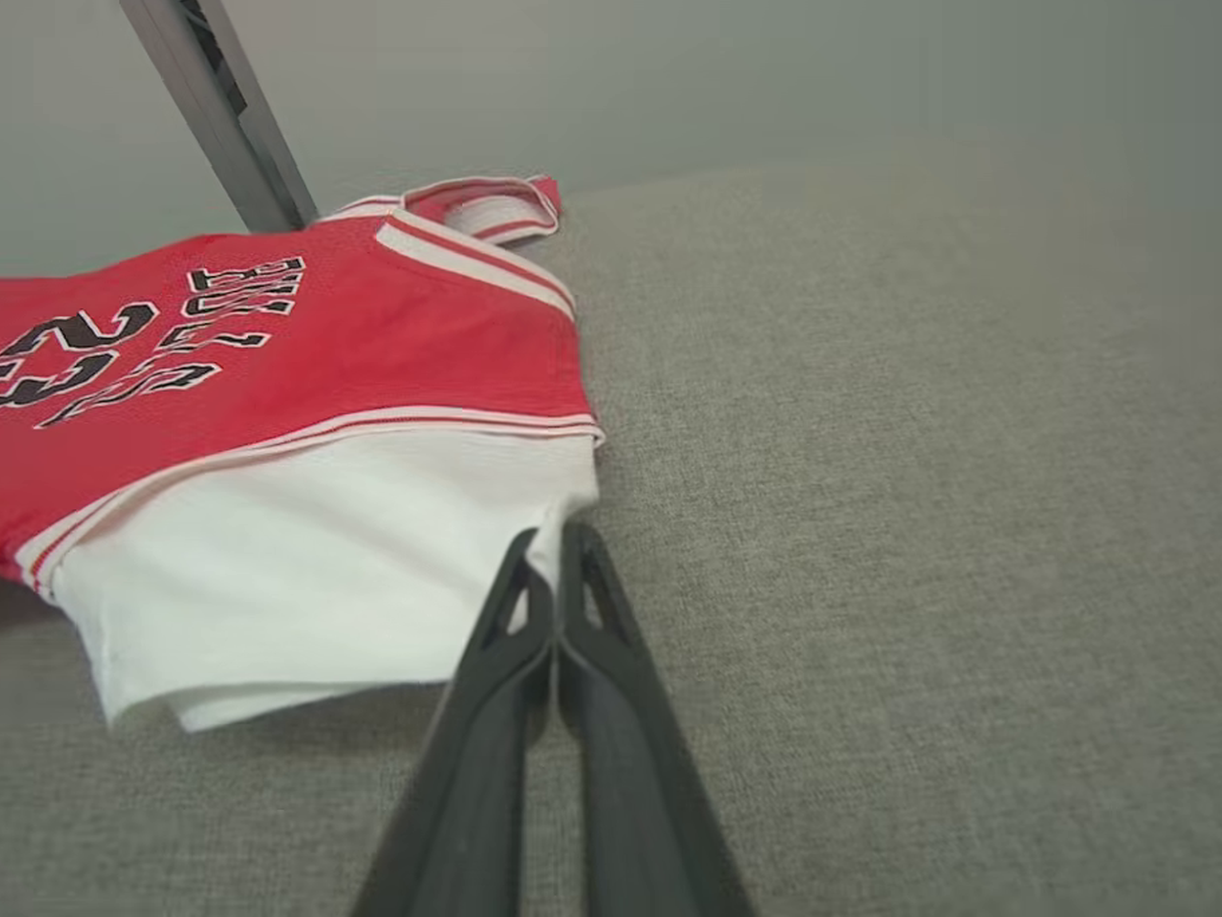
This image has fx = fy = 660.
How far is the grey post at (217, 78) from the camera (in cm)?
55.3
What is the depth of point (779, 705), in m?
0.150
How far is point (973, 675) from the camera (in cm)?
14.8
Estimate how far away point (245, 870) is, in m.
0.143
